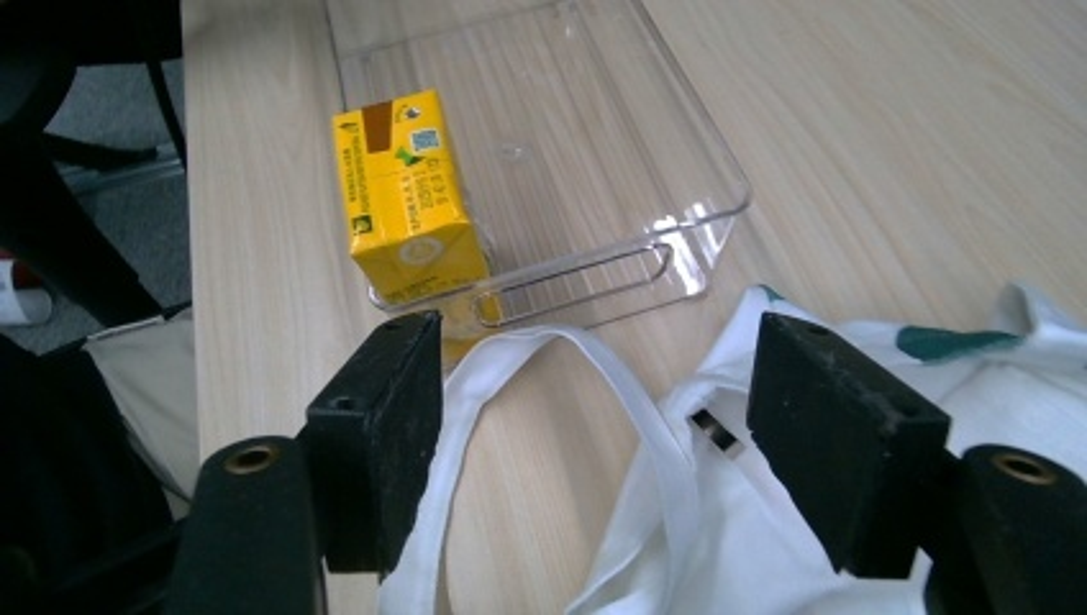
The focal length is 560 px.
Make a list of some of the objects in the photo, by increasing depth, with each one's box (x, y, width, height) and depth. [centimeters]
yellow juice box: [333, 90, 157, 215], 18.0 cm
white fabric bag: [379, 287, 708, 328], 22.1 cm
clear plastic tray: [328, 0, 421, 338], 32.4 cm

